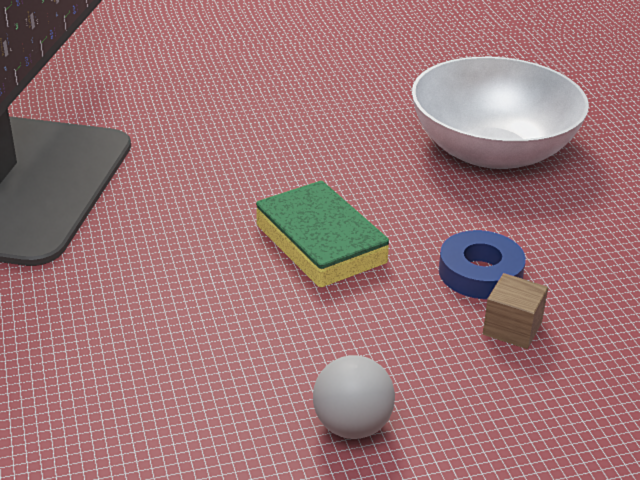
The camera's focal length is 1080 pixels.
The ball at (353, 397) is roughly 5 centimetres across.
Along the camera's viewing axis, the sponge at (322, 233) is 90 centimetres out.
